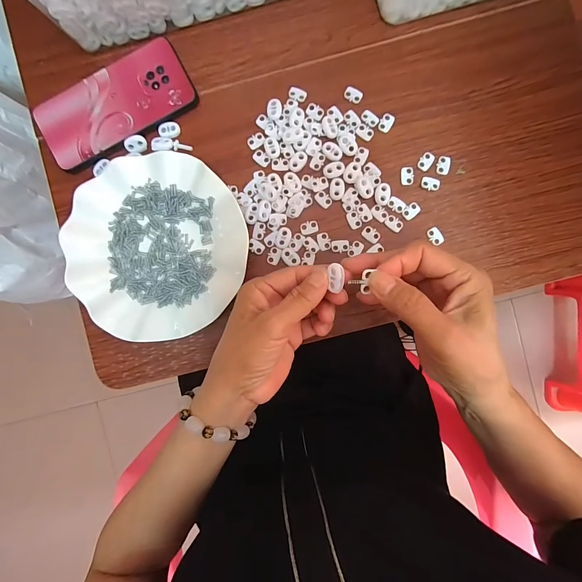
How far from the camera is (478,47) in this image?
0.33m

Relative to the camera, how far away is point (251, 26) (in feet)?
1.09

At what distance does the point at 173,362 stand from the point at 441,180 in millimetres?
347

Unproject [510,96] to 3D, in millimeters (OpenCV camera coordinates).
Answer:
(232, -206, 322)

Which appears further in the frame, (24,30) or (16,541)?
(16,541)

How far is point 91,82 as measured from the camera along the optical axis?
12.62 inches

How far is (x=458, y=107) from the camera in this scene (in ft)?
1.07

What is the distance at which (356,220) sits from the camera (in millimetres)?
324

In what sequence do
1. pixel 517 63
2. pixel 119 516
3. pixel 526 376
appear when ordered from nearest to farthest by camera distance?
pixel 119 516 → pixel 517 63 → pixel 526 376

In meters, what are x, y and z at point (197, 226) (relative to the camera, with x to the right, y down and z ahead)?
(-0.100, -0.069, 0.325)

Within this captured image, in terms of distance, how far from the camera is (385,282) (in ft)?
0.68

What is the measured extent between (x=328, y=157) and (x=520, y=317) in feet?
2.62

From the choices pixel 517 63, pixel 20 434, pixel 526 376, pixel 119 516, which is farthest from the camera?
pixel 20 434

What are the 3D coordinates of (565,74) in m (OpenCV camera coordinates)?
(0.284, -0.224, 0.316)

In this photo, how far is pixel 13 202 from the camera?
1.715 feet

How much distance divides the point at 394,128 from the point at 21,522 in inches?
70.91

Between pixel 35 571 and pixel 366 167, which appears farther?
pixel 35 571

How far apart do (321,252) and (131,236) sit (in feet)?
0.67

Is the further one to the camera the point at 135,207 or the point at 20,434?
the point at 20,434

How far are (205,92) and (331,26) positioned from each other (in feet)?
0.49

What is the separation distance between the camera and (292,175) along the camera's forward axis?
322mm

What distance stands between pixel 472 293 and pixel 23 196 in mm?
697

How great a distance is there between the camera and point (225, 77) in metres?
0.33
